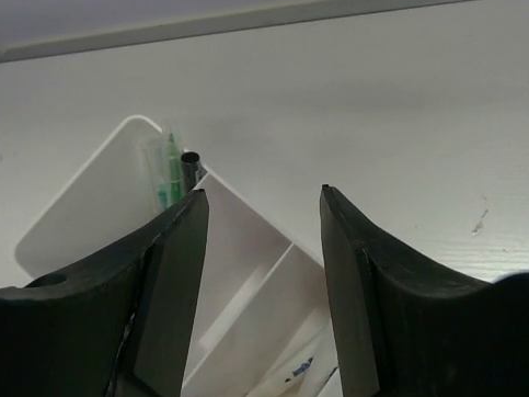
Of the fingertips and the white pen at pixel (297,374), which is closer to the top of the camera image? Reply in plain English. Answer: The fingertips are nearer the top of the camera image than the white pen at pixel (297,374).
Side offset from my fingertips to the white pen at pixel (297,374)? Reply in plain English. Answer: The left/right gap between the gripper fingers and the white pen at pixel (297,374) measures 15mm to the right.
